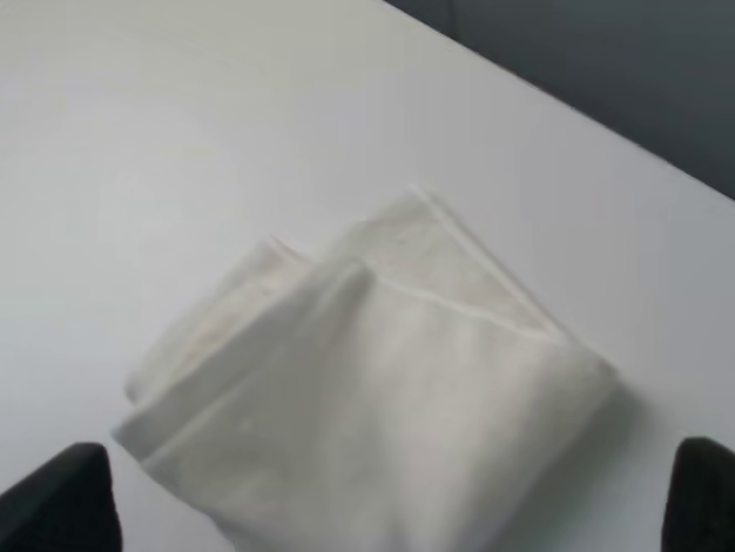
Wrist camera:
What's the camera depth reading for the point at x=275, y=456, in cm? A rough figure will do. Number only.
=> 35
What's the camera depth reading for the point at x=571, y=296, in cm? A rough figure will do. Number only.
=> 39
What's the camera depth reading for the towel near x=378, y=406, in cm? A rough figure will do. Number only.
=> 35
What's the camera depth reading for the point at x=257, y=500, in cm? A rough figure will do. Number only.
=> 34
What's the camera depth reading for the point at x=24, y=217, in cm? A rough figure will do. Number only.
=> 49
What's the camera depth reading for the point at x=184, y=524, in cm? A rough figure will do. Number only.
=> 38
